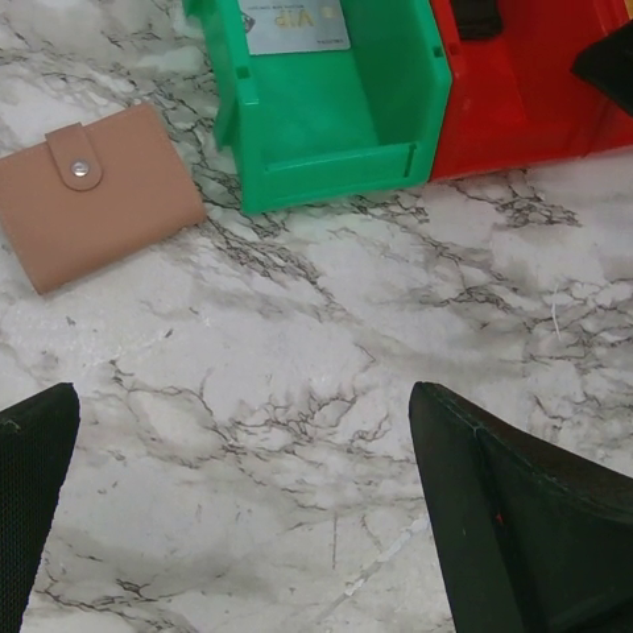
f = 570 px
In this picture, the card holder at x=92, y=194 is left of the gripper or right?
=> Going by the photo, left.
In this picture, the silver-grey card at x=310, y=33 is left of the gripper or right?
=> Going by the photo, right.
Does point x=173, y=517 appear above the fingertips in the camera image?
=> No.
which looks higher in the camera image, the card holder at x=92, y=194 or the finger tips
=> In the camera image, the card holder at x=92, y=194 appears higher than the finger tips.
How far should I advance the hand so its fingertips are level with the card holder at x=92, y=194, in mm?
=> Roughly 176 millimetres.
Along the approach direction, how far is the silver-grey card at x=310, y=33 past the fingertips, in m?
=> Roughly 0.315 metres ahead of the tips.
